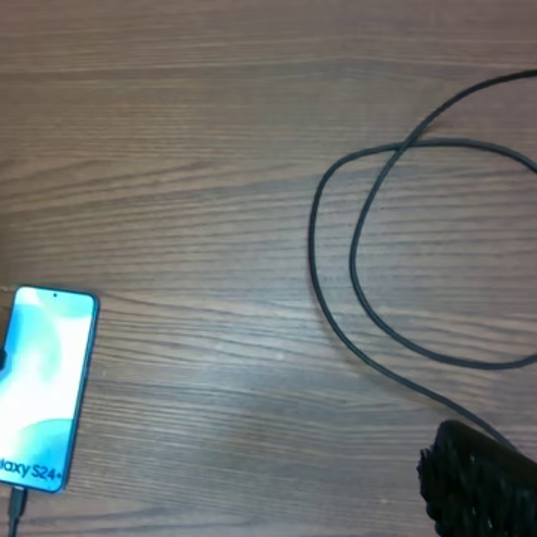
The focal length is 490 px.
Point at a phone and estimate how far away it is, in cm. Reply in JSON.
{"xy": [48, 343], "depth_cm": 40.1}
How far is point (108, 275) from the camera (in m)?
0.414
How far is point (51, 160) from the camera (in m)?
0.447
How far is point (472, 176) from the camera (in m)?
0.390
